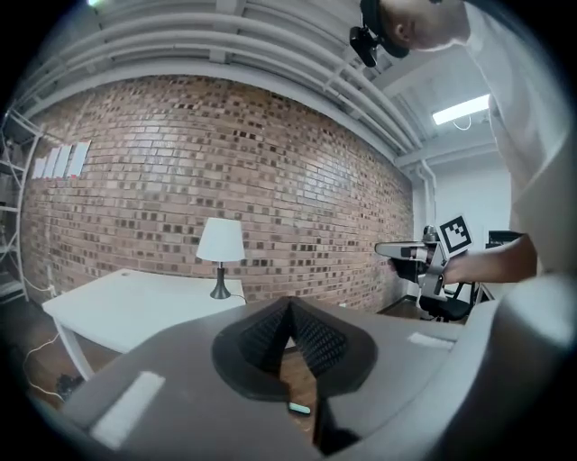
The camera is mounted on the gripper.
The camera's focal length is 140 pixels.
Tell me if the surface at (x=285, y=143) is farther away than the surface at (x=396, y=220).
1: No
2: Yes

1

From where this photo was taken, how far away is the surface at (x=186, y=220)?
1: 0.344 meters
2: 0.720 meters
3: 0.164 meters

2

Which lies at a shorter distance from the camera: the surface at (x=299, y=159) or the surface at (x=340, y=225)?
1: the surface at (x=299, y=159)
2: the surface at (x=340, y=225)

1

